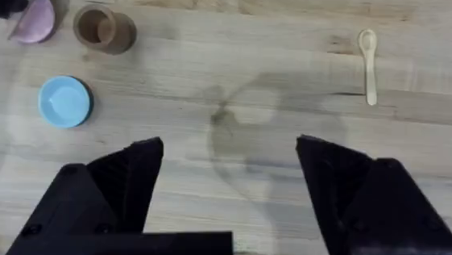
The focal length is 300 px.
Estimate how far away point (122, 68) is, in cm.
44.8
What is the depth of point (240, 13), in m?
0.437
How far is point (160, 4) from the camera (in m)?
0.438
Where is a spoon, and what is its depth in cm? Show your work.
Position in the image: (367, 40)
Edges: (367, 29), (367, 102)
Span in pixels = 102 − 29 = 73 px
Actual span ≈ 10.9 cm
Distance from the camera = focal length × actual span / span in pixels = 300 × 10.9 / 73 = 44.8 cm
